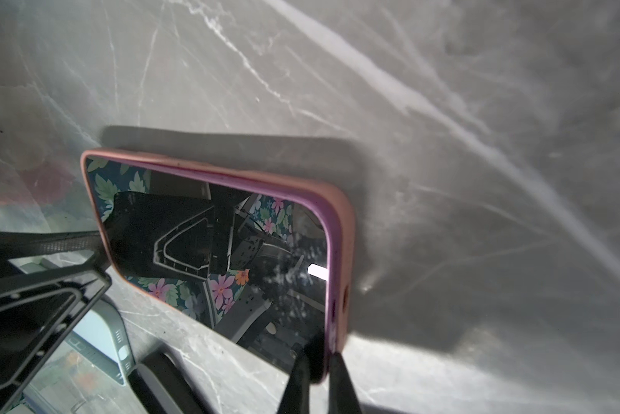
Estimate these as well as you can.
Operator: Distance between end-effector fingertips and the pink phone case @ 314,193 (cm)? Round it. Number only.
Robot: 6
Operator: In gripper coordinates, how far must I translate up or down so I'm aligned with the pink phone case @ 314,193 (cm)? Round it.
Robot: up 6
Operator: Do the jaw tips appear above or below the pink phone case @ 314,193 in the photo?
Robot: below
